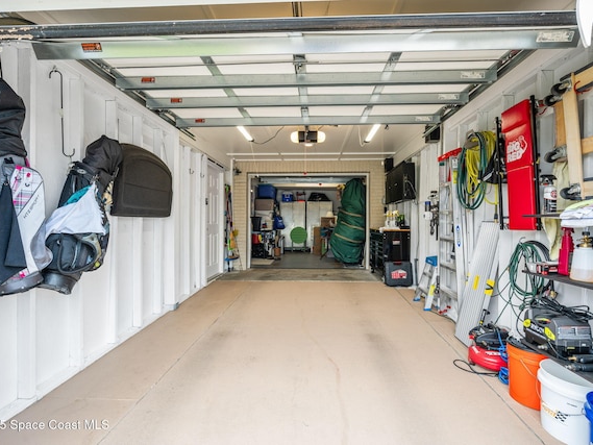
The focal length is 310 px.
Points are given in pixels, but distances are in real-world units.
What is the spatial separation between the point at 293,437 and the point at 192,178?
13.6 feet

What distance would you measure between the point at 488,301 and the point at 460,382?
978 mm

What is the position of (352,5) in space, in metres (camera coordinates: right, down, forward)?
(0.42, -1.62, 2.31)

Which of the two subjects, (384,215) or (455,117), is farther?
(384,215)

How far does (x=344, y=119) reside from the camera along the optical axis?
368 cm

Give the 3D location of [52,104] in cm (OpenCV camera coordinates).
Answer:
(-185, -89, 239)

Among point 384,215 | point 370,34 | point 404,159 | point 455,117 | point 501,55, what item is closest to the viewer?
point 370,34

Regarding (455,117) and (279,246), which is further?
(279,246)

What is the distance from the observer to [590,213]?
159cm

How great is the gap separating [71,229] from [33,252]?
25 centimetres

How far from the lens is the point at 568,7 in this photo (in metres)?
1.99

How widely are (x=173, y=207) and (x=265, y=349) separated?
7.66 ft

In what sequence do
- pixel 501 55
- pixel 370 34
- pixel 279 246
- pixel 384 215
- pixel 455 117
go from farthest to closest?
pixel 279 246, pixel 384 215, pixel 455 117, pixel 501 55, pixel 370 34

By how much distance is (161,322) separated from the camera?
3.77 meters

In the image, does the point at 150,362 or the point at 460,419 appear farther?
the point at 150,362

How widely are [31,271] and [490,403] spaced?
3.04 metres

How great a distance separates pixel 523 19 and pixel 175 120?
12.3ft

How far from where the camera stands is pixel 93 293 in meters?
2.83

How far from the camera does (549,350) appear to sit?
73.7 inches

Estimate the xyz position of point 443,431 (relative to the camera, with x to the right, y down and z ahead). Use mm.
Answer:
(876, 1247, 1832)

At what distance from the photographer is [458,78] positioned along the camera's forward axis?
2.72 m

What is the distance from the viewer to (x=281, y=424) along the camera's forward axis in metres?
1.91

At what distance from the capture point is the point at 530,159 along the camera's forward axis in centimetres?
240
